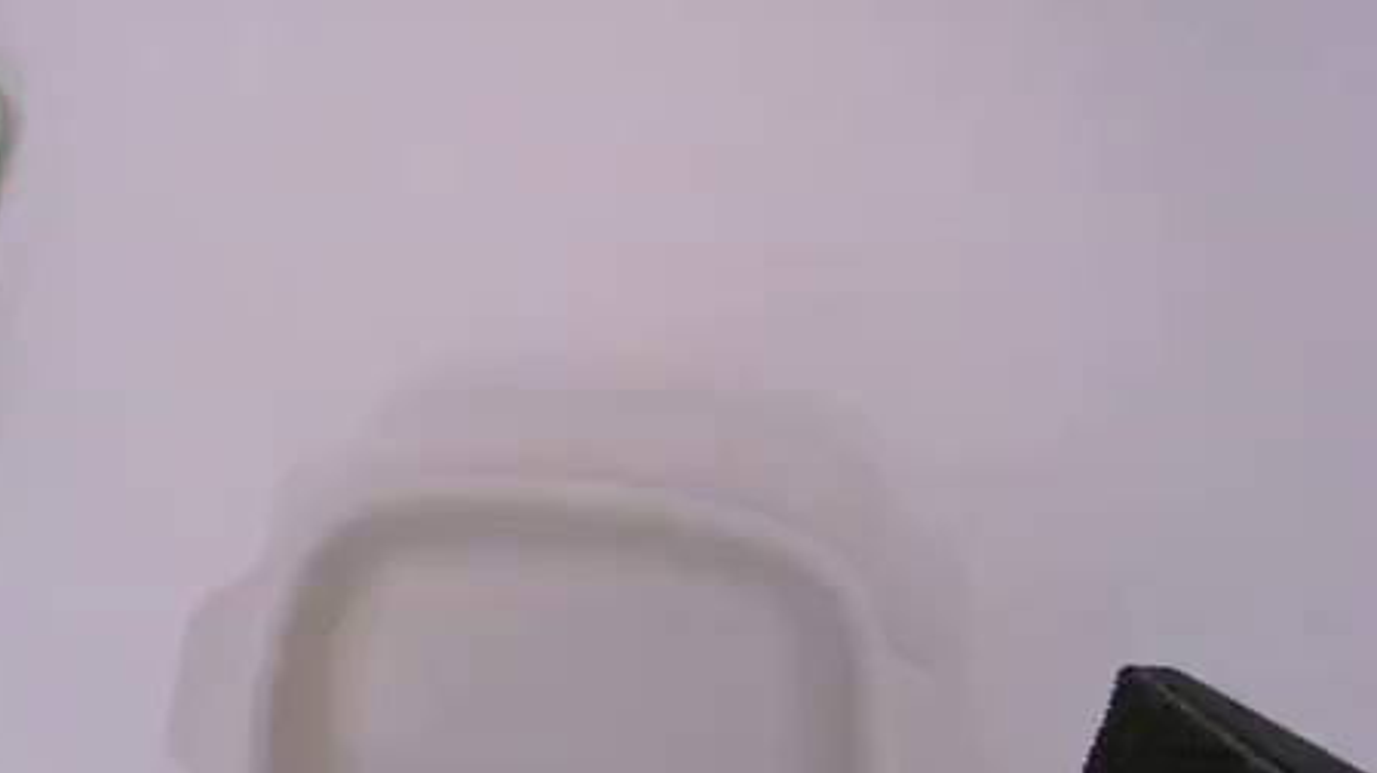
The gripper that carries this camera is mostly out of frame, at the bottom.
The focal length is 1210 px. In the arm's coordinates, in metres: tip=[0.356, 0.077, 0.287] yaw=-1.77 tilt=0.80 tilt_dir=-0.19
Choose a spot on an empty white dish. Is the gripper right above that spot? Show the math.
Empty white dish: pixel (581, 703)
Spot straight below the gripper: (552, 743)
Offset right in the picture ≈ 0.010 m
Offset up in the picture ≈ 0.013 m
Picture right, in the arm's axes = (cos(yaw), sin(yaw)) = (cos(-1.77), sin(-1.77)) = (-0.198, -0.980)
Picture up, in the arm's axes = (-sin(yaw), cos(yaw)) = (0.980, -0.198)
Move = offset right × picture right + offset up × picture up = 0.010 × (-0.198, -0.980) + 0.013 × (0.980, -0.198) = (0.011, -0.012) m
Target = tip + move = (0.356, 0.077) + (0.011, -0.012) = (0.367, 0.065) m
Length of the move = √(0.011² + (-0.012)²) = 0.016 m
Lined up (within 0.02 m)? 0.016 < 0.02, so yes
